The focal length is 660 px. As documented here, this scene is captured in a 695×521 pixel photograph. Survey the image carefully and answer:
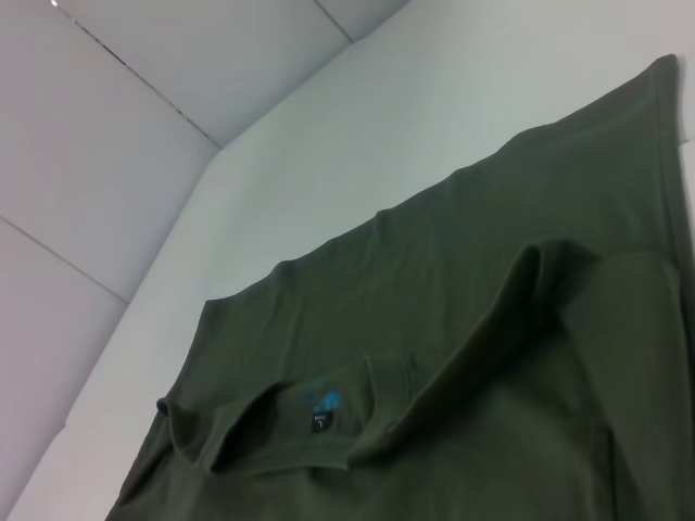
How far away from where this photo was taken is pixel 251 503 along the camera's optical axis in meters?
0.451

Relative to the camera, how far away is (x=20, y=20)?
3.592ft

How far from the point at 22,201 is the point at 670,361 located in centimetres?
97.9

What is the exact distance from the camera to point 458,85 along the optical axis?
633 mm

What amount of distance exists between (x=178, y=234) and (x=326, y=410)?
2.382ft

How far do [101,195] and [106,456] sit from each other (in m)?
0.526

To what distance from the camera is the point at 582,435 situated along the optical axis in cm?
28.6

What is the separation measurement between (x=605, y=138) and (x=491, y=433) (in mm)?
204

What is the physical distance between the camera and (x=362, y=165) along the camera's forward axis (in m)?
0.688

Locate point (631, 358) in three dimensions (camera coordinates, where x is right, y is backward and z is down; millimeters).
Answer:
(120, -287, 41)

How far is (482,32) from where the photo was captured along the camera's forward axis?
0.674 metres

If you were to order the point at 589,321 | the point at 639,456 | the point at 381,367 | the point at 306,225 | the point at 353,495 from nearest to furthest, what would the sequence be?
1. the point at 639,456
2. the point at 589,321
3. the point at 353,495
4. the point at 381,367
5. the point at 306,225

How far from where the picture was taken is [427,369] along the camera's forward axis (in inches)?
15.64

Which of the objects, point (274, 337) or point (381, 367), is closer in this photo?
point (381, 367)

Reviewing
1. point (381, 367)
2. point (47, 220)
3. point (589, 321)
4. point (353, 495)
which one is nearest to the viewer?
point (589, 321)

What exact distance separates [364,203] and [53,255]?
24.15 inches

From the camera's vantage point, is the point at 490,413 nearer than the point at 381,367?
Yes

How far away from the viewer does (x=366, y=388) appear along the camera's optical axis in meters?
0.435

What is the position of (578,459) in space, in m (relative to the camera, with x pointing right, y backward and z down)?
(0.095, -0.280, 0.083)

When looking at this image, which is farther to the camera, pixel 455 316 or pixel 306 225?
pixel 306 225

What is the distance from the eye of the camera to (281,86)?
1137mm

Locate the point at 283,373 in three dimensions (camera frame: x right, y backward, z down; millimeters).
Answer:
(-57, -531, 90)

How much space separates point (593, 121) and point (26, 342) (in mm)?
836
